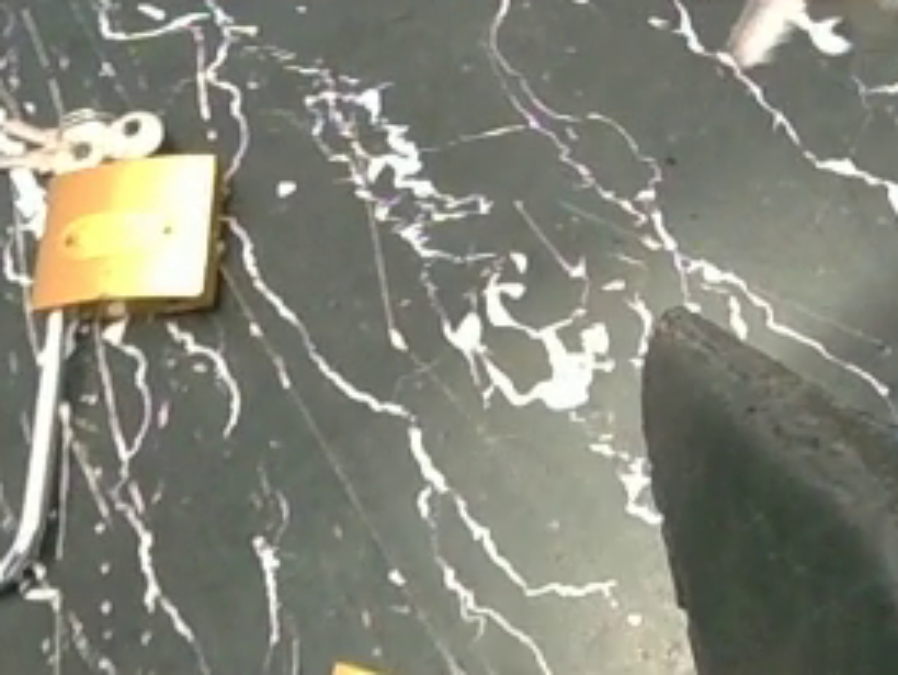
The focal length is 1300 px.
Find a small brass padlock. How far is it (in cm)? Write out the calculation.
Position in the image: (126, 245)
Endpoints: (126, 162), (126, 311)
Apparent size = 311 − 162 = 149 px
Real size ≈ 4.6 cm
Depth = focal length × real size / apparent size = 1300 × 4.6 / 149 = 40.1 cm
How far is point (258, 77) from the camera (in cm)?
40.8
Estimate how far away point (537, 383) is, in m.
0.34
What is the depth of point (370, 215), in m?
0.37
